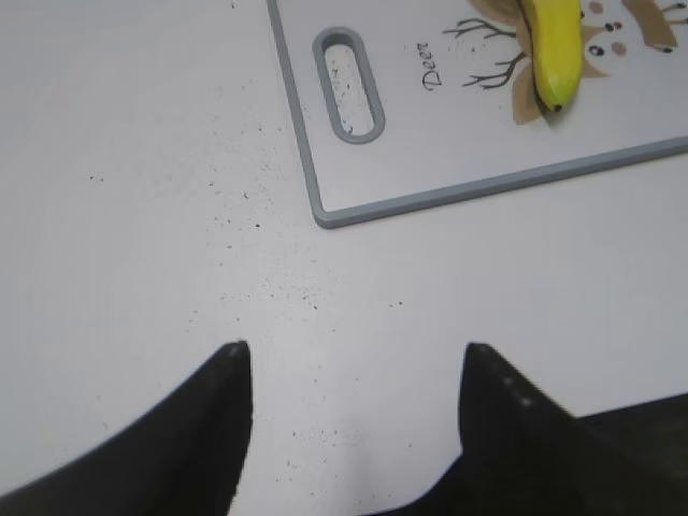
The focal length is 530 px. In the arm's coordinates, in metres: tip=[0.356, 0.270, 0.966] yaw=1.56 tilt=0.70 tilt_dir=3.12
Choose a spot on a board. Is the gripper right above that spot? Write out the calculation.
Board: pixel (462, 131)
Spot straight below the gripper: (346, 415)
Offset right in the image ≈ 0.085 m
Offset up in the image ≈ 0.204 m
Image right, in the arm's axes = (cos(yaw), sin(yaw)) = (cos(1.56), sin(1.56)) = (0.011, 1.000)
Image up, in the arm's axes = (-sin(yaw), cos(yaw)) = (-1.000, 0.011)
Move = offset right * image right + offset up * image up = 0.085 * (0.011, 1.000) + 0.204 * (-1.000, 0.011) = (-0.203, 0.087) m
Target = tip + move = (0.356, 0.270) + (-0.203, 0.087) = (0.153, 0.357) m
Length of the move = sqrt((-0.203)^2 + 0.087^2) = 0.221 m
Lined up (within 0.02 m)? 0.221 >= 0.02, so no
